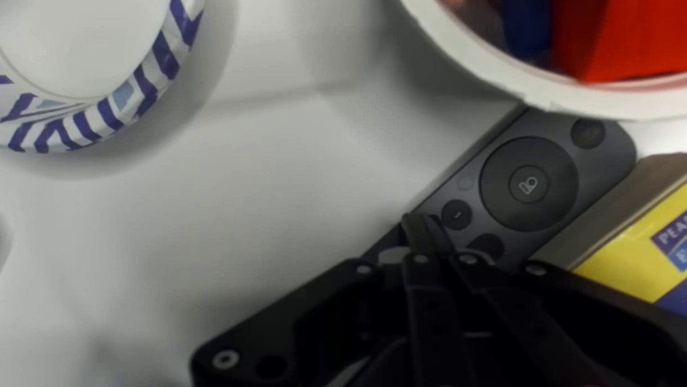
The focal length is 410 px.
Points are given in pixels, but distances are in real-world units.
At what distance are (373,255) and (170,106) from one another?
0.383 ft

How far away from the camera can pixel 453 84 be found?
178 mm

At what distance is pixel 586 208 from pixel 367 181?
0.092 meters

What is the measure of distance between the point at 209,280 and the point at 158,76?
0.095m

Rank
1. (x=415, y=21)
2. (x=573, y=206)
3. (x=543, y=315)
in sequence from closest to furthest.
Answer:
(x=543, y=315)
(x=415, y=21)
(x=573, y=206)

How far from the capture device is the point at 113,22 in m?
0.192

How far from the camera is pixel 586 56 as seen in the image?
0.389ft

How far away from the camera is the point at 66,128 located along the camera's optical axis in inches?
6.32

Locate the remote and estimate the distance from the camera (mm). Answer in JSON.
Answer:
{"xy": [529, 186], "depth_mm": 172}

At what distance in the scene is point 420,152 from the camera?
0.182 meters

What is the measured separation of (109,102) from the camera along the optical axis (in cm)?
15.8

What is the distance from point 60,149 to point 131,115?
0.035m

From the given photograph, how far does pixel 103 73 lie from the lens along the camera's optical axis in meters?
0.193

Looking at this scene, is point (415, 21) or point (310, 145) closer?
point (415, 21)

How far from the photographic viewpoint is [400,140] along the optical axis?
0.598 feet

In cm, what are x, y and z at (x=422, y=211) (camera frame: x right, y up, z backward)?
(3.4, -0.8, -17.8)

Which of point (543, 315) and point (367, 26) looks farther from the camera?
point (367, 26)

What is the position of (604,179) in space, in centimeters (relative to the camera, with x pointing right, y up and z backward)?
(10.7, 0.6, -16.8)

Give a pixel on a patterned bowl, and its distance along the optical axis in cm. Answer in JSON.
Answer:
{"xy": [146, 85], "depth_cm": 15.6}
